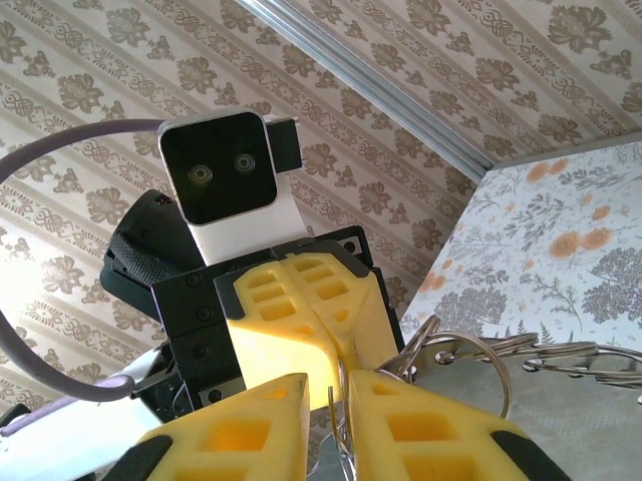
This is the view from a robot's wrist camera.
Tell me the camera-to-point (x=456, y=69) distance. ~622 millimeters
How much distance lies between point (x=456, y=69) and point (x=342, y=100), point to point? ~230 millimeters
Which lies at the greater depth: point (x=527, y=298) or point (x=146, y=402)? point (x=527, y=298)
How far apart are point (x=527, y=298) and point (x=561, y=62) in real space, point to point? ~306 millimeters
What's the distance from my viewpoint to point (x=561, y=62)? ~497 millimeters
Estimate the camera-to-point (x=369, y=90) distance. ~765 millimeters
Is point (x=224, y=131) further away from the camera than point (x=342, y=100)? no
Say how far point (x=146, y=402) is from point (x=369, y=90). ~677 millimeters
